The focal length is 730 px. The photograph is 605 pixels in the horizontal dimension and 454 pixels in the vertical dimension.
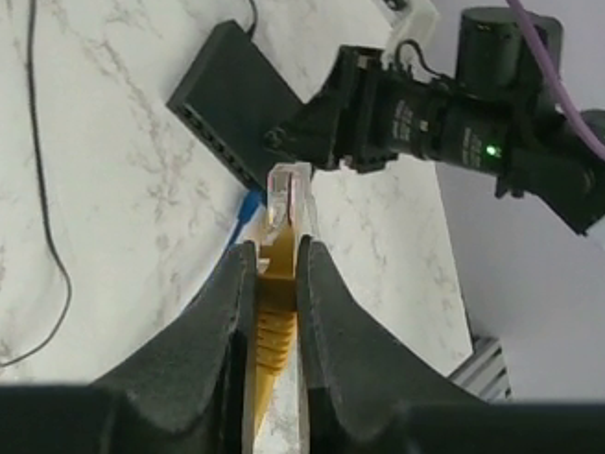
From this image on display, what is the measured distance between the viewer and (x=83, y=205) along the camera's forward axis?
0.53 metres

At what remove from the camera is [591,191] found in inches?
19.47

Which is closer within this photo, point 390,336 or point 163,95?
point 390,336

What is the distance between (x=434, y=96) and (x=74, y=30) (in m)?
0.28

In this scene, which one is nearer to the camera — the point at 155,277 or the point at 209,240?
the point at 155,277

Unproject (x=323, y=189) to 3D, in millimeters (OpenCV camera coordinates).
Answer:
(21, -39, 741)

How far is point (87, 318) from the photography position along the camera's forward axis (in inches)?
20.73

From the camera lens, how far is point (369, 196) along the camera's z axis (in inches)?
31.50

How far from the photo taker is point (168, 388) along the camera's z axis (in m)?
0.08

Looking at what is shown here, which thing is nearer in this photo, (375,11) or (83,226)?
(83,226)

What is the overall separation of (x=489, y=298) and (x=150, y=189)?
1.896 ft

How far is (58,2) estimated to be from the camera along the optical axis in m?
0.52

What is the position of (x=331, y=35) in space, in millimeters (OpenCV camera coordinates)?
(30, -205, 763)

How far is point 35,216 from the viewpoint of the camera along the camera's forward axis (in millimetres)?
498

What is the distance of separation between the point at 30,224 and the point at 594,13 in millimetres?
645

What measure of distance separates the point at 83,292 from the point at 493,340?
64.9 centimetres

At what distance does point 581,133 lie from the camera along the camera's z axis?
48.4cm

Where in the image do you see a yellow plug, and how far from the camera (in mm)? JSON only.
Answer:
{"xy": [286, 203], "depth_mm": 150}
